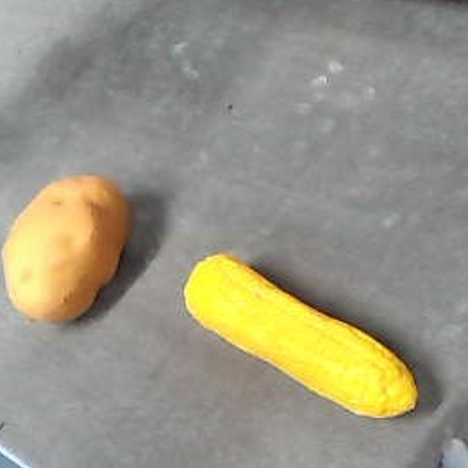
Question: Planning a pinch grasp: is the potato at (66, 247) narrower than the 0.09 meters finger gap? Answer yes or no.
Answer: Yes

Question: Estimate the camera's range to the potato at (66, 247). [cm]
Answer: The camera is 44.5 centimeters from the potato at (66, 247).

